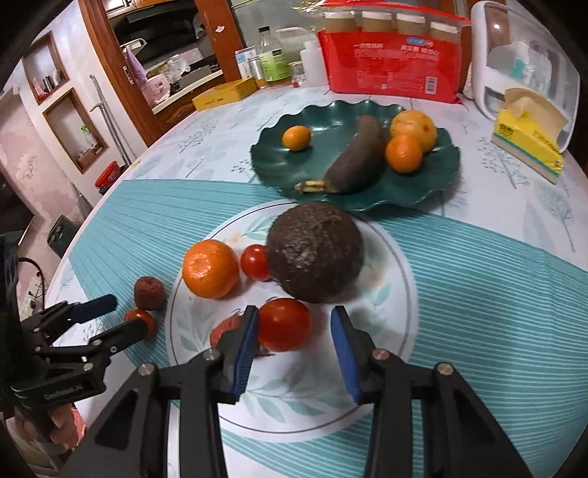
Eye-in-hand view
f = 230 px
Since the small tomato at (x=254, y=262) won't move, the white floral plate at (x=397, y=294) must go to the left in the image to meet it.
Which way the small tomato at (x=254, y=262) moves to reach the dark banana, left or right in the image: right.
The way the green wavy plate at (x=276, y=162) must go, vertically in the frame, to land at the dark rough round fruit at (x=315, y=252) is down.
